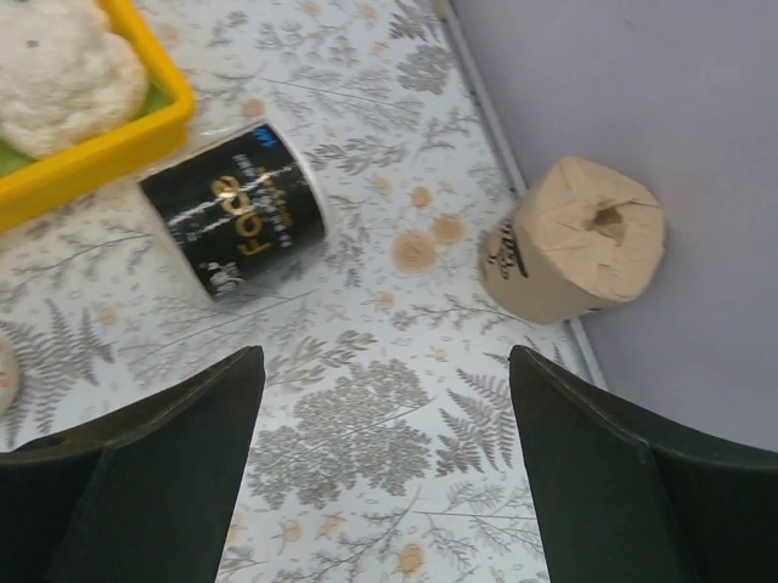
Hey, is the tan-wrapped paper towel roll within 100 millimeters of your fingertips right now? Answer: No
